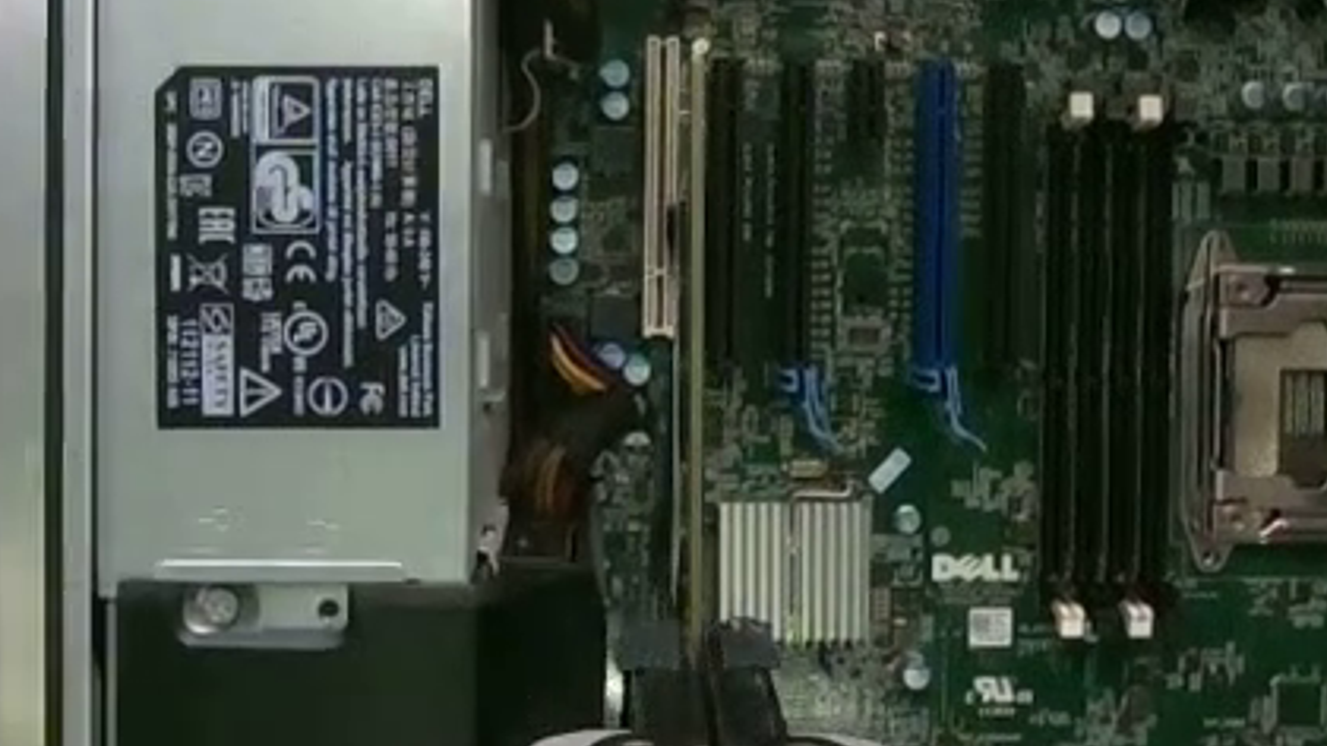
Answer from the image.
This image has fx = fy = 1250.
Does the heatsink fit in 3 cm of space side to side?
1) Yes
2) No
2
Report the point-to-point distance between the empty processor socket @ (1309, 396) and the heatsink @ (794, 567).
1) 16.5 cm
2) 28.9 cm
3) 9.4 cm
1
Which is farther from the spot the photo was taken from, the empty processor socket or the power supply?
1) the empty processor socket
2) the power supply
1
